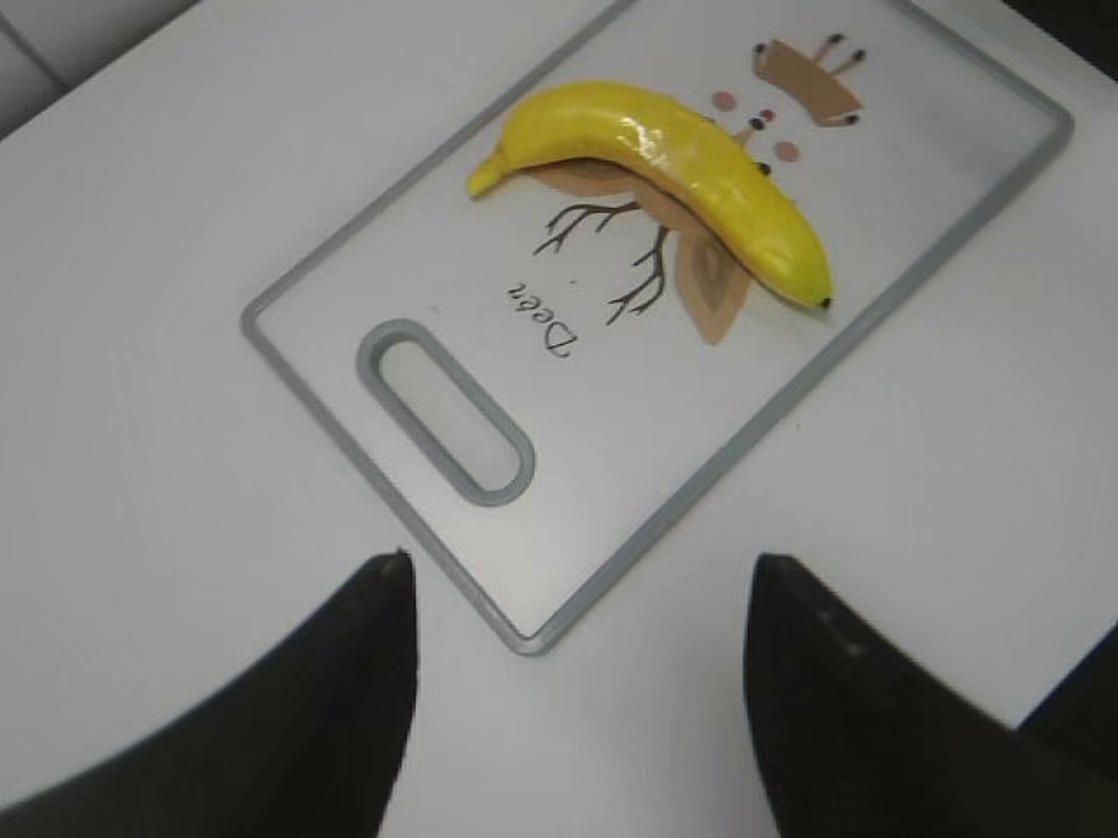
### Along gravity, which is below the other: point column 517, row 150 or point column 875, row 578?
point column 875, row 578

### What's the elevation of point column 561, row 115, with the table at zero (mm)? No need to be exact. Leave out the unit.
34

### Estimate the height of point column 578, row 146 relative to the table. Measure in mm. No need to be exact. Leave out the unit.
26

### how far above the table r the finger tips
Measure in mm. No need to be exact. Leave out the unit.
262

